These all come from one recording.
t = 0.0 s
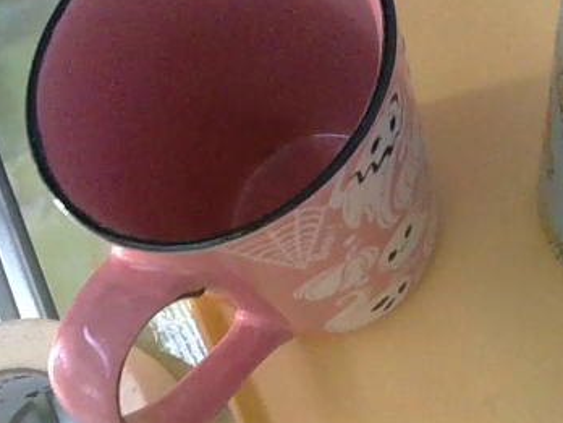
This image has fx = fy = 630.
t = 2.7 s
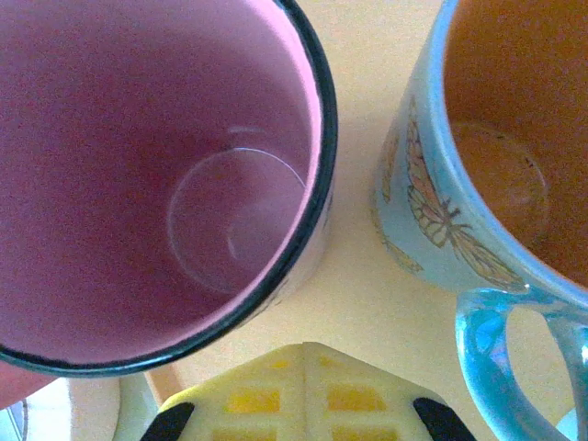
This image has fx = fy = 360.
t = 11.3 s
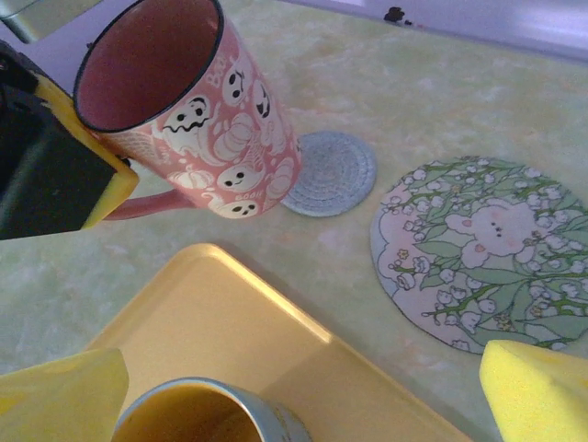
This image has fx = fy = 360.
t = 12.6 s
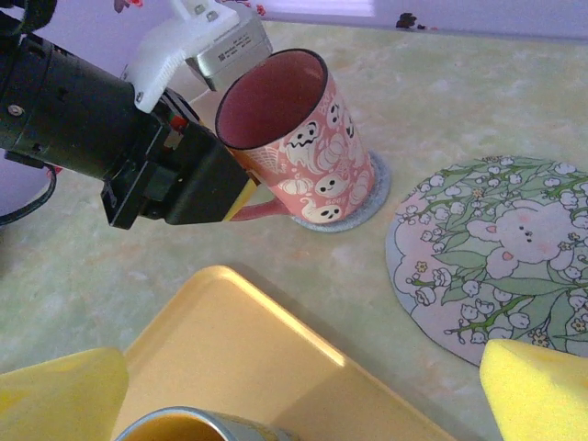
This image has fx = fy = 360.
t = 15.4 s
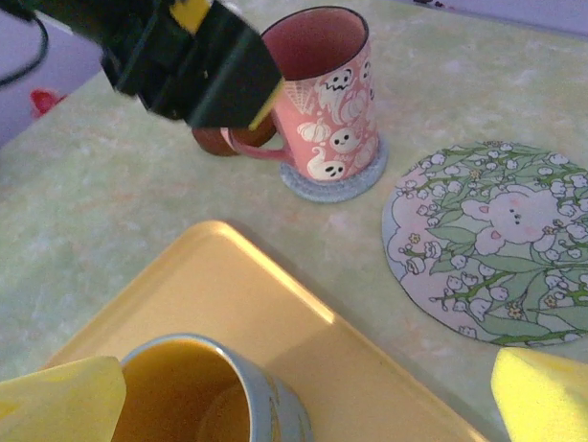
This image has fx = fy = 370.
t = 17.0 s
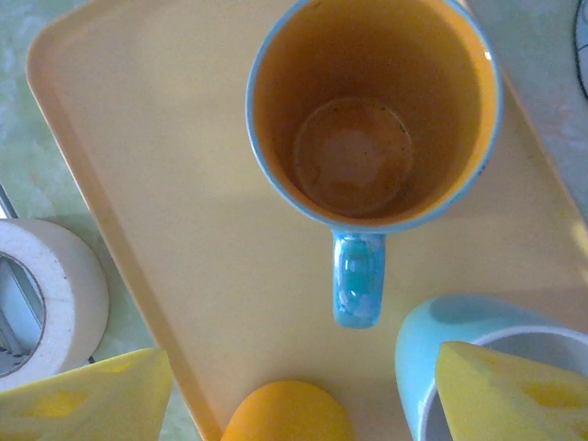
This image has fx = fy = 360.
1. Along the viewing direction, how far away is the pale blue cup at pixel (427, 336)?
159 mm.
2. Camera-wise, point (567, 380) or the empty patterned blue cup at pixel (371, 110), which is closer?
Point (567, 380).
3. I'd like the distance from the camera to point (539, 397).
71 mm.
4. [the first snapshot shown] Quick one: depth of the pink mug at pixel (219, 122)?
211 mm.
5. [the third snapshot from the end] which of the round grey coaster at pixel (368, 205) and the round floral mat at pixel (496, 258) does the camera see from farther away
The round grey coaster.
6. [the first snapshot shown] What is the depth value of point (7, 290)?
287 mm.
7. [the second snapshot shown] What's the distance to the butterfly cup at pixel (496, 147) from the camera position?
167 mm.
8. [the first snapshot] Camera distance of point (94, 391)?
136 mm.
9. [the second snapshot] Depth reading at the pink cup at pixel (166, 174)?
160 mm.
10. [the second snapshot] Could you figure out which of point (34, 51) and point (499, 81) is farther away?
Point (499, 81).
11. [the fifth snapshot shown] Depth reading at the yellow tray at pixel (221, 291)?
318 mm.
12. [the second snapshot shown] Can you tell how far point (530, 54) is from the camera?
114 mm.
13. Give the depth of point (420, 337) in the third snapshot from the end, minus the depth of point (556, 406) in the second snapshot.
96 mm.
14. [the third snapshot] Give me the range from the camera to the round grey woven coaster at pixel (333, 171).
355 mm.
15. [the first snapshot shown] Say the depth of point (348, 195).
134 mm.
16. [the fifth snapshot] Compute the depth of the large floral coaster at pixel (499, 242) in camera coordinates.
282 mm.
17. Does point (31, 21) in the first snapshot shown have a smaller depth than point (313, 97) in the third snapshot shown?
Yep.
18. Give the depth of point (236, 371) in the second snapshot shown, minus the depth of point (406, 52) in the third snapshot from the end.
-356 mm.
